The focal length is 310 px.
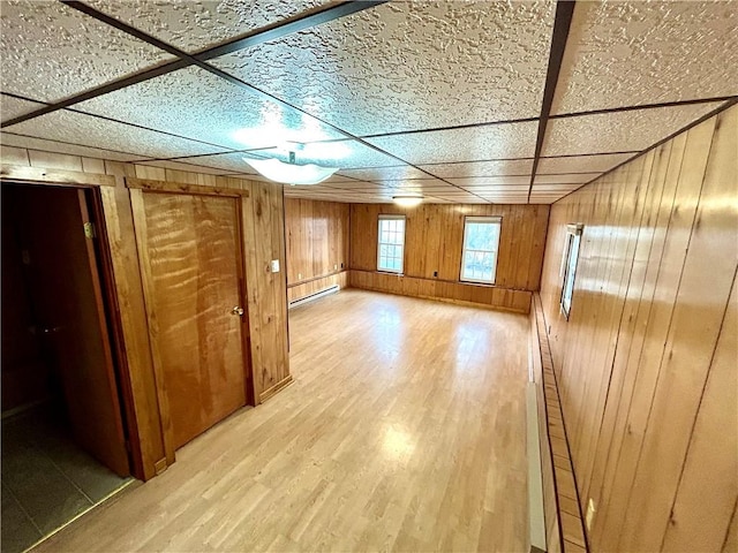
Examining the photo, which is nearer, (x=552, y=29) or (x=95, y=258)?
(x=552, y=29)

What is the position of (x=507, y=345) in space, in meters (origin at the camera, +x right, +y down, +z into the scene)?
(2.07, 1.02, 4.60)

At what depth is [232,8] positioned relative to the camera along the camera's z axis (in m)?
0.43

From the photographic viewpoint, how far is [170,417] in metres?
2.30

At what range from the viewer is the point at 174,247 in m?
2.21

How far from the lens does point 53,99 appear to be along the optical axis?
0.79 meters

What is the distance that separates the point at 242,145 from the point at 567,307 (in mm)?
2740

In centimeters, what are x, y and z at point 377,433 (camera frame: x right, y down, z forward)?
(8, 139, 272)

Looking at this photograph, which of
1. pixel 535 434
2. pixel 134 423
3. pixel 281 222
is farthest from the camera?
pixel 281 222

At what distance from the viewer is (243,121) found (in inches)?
38.8

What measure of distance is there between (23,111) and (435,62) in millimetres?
1156

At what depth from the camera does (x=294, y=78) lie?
663 millimetres

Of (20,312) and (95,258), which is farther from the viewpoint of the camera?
(20,312)

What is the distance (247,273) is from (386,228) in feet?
16.3

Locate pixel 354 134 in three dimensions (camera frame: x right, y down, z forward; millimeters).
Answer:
(-52, -515, 1117)

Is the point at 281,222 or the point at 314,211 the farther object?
the point at 314,211

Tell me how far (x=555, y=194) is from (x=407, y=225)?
12.2 ft

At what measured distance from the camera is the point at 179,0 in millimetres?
410

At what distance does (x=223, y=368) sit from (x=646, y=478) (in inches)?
109

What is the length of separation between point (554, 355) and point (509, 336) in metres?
1.98

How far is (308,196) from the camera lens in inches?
207

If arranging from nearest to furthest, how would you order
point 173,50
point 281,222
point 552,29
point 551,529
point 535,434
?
point 552,29, point 173,50, point 551,529, point 535,434, point 281,222

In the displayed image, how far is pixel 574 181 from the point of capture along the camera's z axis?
92.6 inches
